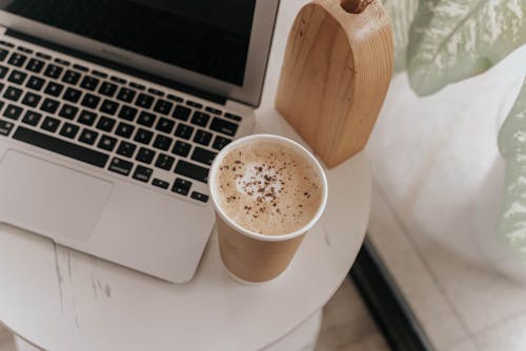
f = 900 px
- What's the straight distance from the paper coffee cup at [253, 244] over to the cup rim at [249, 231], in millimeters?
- Somewhere around 15 millimeters.
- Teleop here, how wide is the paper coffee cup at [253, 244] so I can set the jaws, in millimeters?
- roughly 73 millimeters
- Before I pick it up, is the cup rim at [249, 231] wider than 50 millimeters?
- Yep
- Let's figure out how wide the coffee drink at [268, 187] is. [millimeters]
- Maybe 85 millimeters.
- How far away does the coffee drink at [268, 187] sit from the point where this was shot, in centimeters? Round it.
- 72 centimeters.
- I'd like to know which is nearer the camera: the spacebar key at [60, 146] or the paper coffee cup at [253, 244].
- It's the paper coffee cup.
